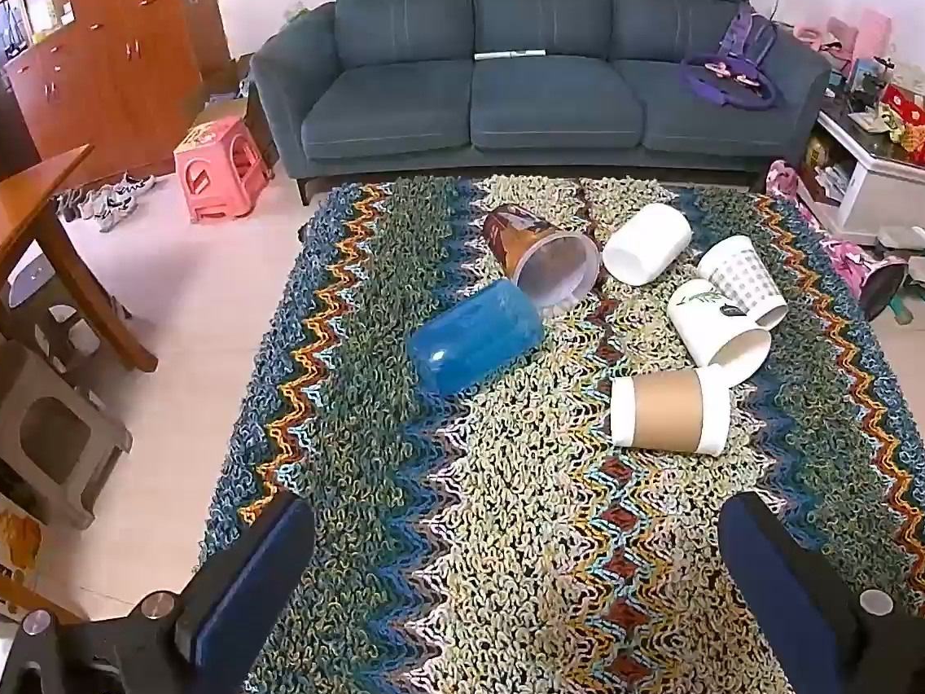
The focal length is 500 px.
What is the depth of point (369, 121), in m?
1.450
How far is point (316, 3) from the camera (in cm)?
173.1
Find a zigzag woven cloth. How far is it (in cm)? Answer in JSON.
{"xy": [510, 586], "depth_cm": 29.2}
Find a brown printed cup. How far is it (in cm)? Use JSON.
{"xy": [539, 256], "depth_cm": 44.2}
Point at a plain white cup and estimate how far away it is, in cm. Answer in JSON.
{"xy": [646, 243], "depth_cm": 46.0}
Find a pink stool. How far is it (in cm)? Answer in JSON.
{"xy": [221, 166], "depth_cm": 155.9}
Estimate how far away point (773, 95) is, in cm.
144.1
